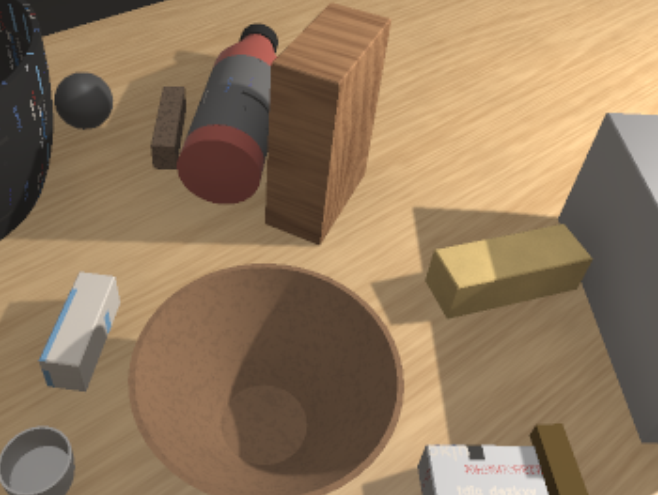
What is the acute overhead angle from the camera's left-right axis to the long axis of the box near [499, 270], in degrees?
About 19 degrees
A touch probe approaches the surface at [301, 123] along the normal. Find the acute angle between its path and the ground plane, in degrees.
About 0 degrees
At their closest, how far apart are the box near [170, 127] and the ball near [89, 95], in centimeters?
About 3.3 cm
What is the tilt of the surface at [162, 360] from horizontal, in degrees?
About 55 degrees
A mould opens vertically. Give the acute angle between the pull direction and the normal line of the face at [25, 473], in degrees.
About 1 degree
